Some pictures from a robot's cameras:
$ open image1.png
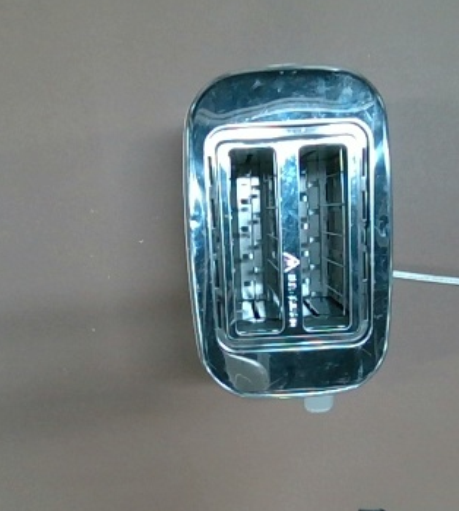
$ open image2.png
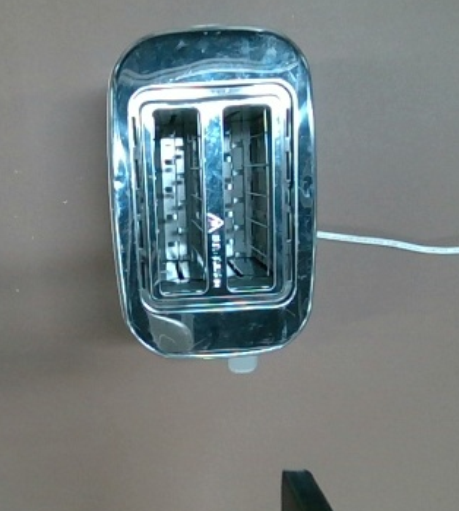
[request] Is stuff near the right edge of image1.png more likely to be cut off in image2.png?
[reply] No.
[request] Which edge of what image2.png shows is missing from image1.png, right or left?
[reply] Right.
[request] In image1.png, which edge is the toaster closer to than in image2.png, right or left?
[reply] Right.
